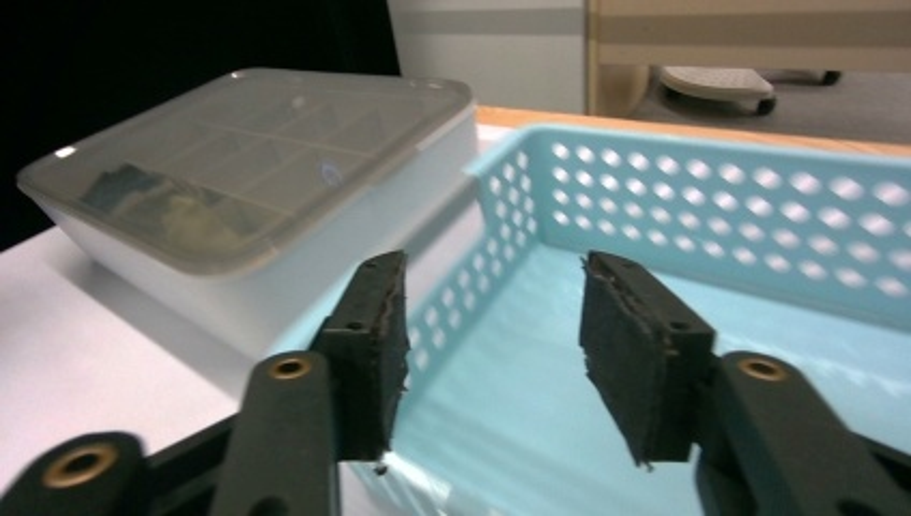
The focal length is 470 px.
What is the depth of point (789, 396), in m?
0.06
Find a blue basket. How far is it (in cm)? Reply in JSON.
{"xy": [768, 228], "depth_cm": 23.2}
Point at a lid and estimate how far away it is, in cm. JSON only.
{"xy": [203, 179], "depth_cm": 36.5}
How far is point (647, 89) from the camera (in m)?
1.89
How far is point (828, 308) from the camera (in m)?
0.23
